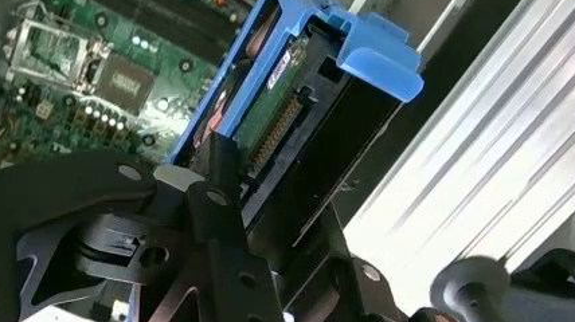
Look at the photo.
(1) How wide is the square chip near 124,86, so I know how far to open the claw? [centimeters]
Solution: 4.0
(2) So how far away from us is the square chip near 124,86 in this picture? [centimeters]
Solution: 44.2
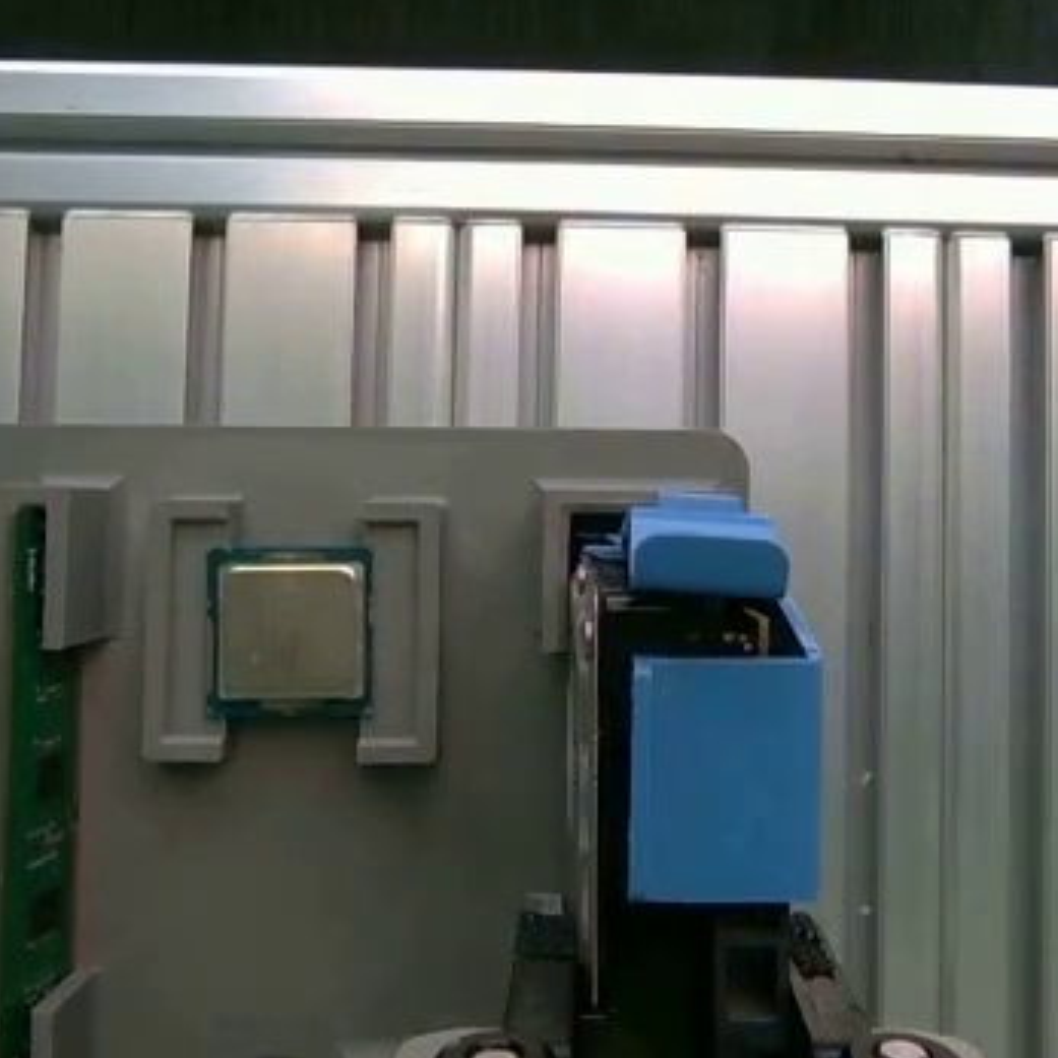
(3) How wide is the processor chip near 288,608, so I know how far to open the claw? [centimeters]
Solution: 3.3
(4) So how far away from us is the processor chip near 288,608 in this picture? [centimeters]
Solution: 26.3
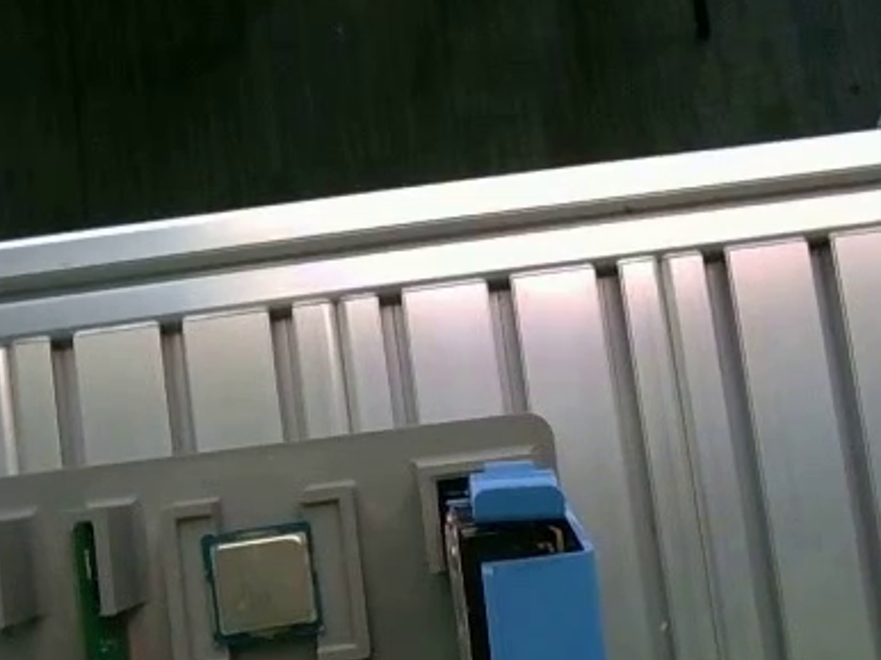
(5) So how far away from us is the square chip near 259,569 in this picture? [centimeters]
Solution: 29.7
